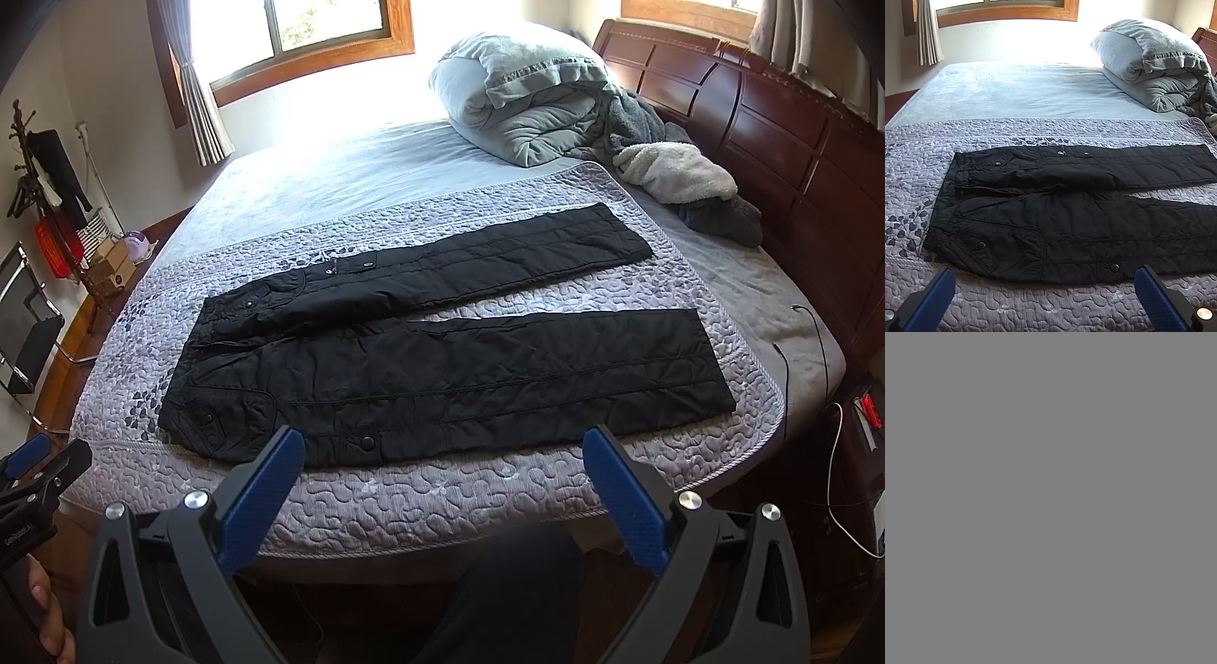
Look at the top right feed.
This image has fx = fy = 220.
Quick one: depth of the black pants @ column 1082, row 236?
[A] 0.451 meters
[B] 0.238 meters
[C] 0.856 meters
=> A
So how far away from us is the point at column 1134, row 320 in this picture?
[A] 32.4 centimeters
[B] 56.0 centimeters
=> A
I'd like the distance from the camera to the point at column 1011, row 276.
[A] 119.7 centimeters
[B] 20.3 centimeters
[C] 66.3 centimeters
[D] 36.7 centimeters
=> D
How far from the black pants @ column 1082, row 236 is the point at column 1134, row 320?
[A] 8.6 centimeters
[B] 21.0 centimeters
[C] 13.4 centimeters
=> B
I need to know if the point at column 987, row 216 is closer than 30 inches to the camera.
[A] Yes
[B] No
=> A
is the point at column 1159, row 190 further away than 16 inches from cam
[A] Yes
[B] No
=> A
